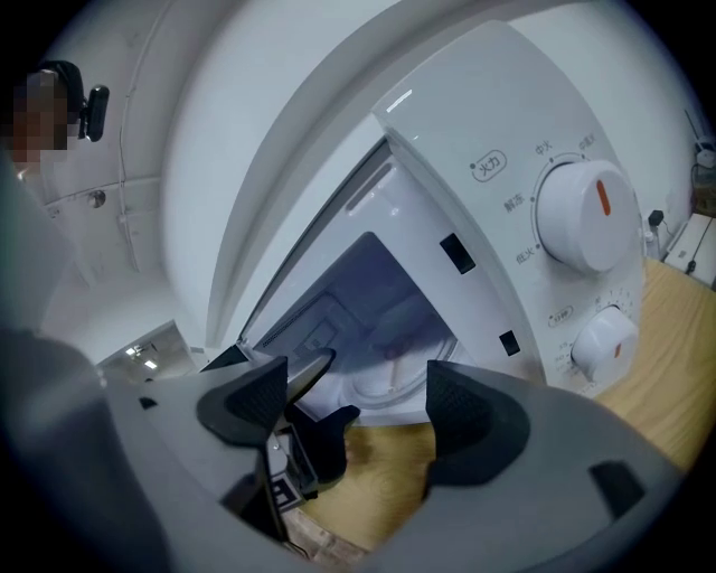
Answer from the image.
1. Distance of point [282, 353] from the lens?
0.292 metres
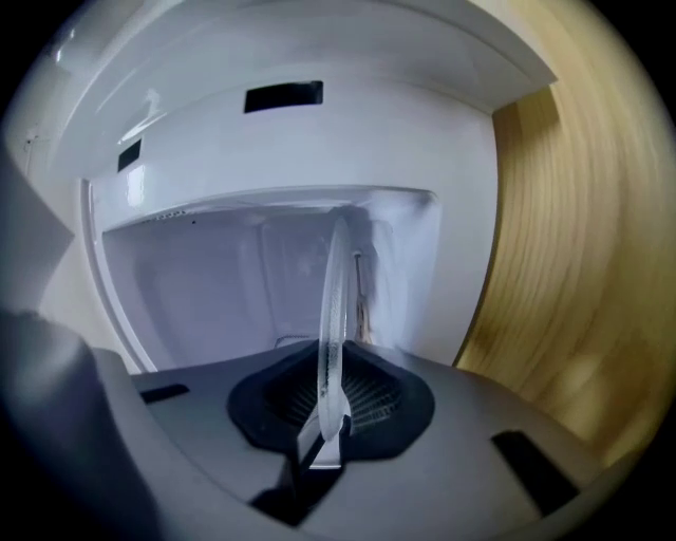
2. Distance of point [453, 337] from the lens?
0.062 metres
